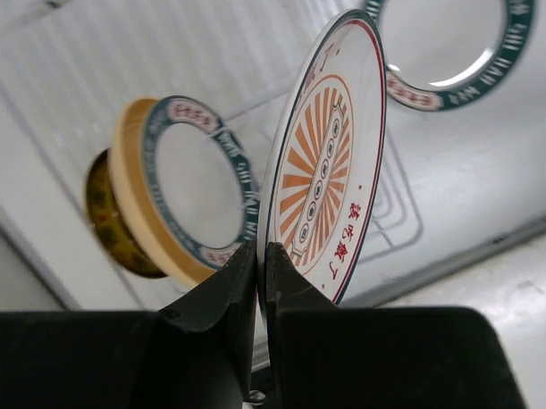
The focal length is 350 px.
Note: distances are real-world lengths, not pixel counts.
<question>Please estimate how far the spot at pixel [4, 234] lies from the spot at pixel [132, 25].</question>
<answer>roughly 37.6 centimetres</answer>
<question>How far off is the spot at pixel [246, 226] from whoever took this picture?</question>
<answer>Roughly 39.3 centimetres from the viewpoint.</answer>
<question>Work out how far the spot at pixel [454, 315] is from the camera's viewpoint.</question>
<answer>Estimated at 3.4 centimetres.</answer>
